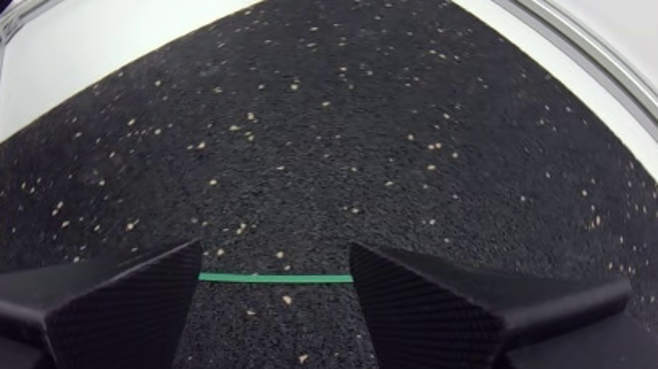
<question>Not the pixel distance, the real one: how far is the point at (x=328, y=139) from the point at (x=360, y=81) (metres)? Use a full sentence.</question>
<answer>Measured point to point, the point at (x=328, y=139) and the point at (x=360, y=81) are 0.074 m apart.</answer>
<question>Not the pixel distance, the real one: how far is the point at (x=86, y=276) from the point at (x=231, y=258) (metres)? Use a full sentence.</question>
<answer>Measured point to point, the point at (x=86, y=276) and the point at (x=231, y=258) are 0.192 m apart.</answer>
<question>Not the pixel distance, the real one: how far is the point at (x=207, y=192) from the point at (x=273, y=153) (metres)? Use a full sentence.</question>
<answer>Measured point to point, the point at (x=207, y=192) and the point at (x=273, y=153) are 0.061 m apart.</answer>
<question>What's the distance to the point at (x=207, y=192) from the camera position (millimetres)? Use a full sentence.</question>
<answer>The z-distance from the camera to the point at (x=207, y=192) is 274 mm.</answer>
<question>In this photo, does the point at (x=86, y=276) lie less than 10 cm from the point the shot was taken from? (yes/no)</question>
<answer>Yes</answer>
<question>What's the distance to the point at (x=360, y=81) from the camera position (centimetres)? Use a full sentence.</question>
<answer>The distance from the camera to the point at (x=360, y=81) is 33.2 cm.</answer>
